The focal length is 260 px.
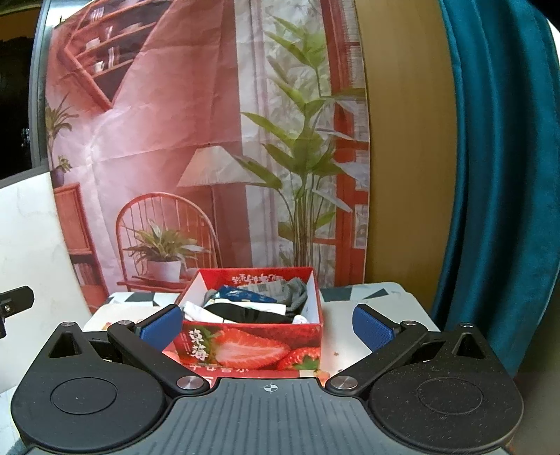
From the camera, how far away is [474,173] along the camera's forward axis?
1.422 ft

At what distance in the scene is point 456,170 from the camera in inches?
22.68

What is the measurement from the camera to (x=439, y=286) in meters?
0.71

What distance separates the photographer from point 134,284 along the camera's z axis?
952 mm

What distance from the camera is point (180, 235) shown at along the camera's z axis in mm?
865

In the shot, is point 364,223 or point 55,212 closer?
point 364,223

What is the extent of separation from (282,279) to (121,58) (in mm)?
922

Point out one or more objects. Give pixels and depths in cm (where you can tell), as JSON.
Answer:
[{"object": "red strawberry-print box", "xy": [252, 346], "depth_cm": 48.3}, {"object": "teal curtain", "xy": [496, 174]}]

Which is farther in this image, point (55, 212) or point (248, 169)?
point (55, 212)

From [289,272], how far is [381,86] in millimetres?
621

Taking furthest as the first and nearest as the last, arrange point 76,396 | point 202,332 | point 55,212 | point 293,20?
1. point 55,212
2. point 293,20
3. point 202,332
4. point 76,396

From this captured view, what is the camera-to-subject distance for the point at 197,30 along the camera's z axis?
0.61m

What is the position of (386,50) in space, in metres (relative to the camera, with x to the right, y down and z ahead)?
(0.353, -0.591, 0.581)

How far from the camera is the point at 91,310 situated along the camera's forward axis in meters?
1.04

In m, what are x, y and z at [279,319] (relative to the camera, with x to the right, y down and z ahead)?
(0.018, 0.160, 0.549)

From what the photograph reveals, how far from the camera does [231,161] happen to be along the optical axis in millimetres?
770

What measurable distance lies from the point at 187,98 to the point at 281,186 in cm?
41.3

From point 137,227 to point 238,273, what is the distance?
0.46m
